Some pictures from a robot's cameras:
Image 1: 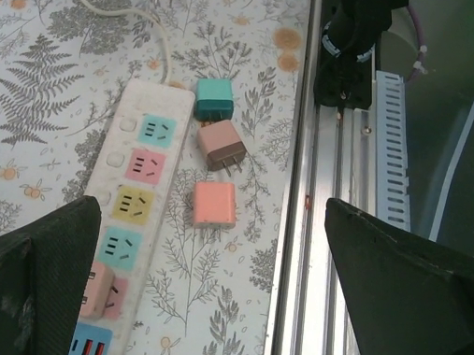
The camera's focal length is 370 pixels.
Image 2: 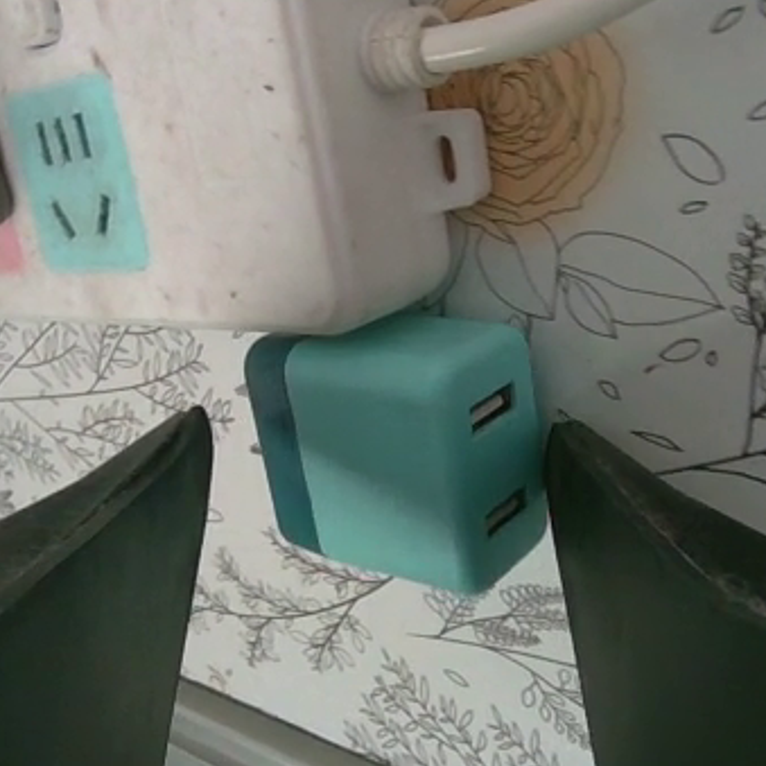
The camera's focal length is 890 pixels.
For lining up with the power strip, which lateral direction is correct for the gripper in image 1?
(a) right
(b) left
(b)

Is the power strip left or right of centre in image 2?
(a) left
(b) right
(a)

